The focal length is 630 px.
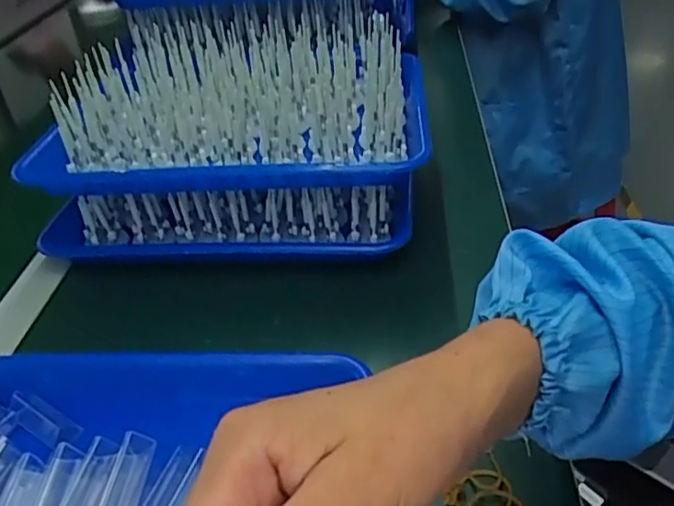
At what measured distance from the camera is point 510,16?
1.030 metres

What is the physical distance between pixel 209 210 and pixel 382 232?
0.154 metres

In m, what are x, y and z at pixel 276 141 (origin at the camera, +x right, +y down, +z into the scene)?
(-0.049, -0.090, 0.512)

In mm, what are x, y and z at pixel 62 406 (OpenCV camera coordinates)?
(-182, 102, 429)

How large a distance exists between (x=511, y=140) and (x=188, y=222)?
75.9cm

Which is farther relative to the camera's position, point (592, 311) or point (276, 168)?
point (276, 168)

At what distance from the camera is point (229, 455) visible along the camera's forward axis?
19.2 centimetres

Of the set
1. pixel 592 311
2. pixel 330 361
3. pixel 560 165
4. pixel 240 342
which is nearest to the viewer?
pixel 592 311

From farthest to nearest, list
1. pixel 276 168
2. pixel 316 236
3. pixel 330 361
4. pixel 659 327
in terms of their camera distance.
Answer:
pixel 316 236 → pixel 276 168 → pixel 330 361 → pixel 659 327

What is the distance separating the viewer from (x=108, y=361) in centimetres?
44.1

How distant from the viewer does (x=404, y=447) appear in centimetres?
19.3

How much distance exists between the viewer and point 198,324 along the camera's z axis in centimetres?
61.0

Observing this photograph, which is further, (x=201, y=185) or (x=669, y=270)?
(x=201, y=185)

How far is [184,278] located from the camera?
22.82 inches

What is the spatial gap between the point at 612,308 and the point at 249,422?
15.2 cm

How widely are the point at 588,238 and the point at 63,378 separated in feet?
1.148

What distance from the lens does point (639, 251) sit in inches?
11.05

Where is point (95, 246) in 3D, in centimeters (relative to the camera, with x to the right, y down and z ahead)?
(-21.2, -0.6, 56.5)

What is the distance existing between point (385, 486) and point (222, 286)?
1.343 ft

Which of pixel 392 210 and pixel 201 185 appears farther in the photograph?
pixel 392 210

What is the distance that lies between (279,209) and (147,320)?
6.88 inches

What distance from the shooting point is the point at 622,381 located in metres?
0.260

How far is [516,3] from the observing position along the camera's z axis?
1.018 m
